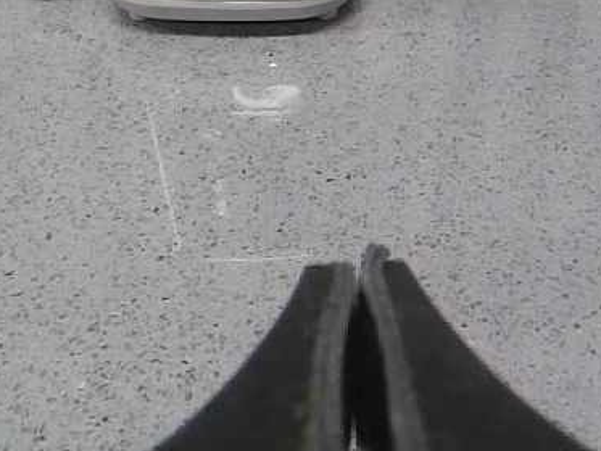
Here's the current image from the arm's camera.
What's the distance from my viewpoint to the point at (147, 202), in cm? 34.6
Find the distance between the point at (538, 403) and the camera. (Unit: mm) 269
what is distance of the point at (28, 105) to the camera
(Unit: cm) 40.0
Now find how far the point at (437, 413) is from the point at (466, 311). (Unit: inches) 8.9
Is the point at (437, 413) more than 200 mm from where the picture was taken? No
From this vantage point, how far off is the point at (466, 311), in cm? 29.7
